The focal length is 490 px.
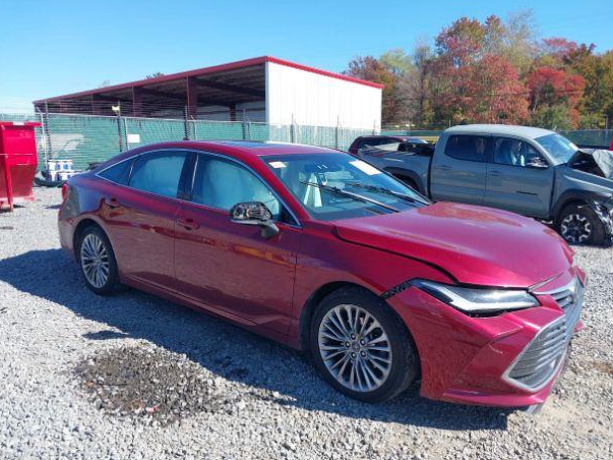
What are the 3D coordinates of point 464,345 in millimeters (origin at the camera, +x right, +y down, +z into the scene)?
(854, 625, 2658)

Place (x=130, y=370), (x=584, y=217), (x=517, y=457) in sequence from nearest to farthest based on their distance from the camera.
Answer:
(x=517, y=457), (x=130, y=370), (x=584, y=217)

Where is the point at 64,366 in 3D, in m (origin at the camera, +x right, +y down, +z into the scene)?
(-1.73, 0.98, 3.55)

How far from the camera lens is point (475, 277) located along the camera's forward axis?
2729mm

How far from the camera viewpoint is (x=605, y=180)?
300 inches

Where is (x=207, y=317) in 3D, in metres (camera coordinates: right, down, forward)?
(-0.91, 0.80, 4.55)

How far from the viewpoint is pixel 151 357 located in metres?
3.68

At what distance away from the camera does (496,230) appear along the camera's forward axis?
11.1ft

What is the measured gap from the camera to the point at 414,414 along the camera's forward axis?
120 inches

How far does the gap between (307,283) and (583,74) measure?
2170 inches

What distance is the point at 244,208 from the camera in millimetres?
3437

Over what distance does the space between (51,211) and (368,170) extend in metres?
8.56

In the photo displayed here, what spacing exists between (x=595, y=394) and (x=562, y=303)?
34.6 inches

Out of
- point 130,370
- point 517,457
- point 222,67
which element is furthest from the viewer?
point 222,67

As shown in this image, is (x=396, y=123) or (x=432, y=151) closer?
(x=432, y=151)

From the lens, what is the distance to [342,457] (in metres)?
2.63

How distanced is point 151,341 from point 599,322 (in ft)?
13.0

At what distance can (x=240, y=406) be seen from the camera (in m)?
3.10

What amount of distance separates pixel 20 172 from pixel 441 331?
1036cm

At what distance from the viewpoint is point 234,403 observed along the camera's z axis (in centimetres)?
313

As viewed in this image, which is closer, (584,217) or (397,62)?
(584,217)

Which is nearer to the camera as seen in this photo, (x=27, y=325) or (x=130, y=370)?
(x=130, y=370)

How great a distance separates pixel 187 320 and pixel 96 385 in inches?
48.8
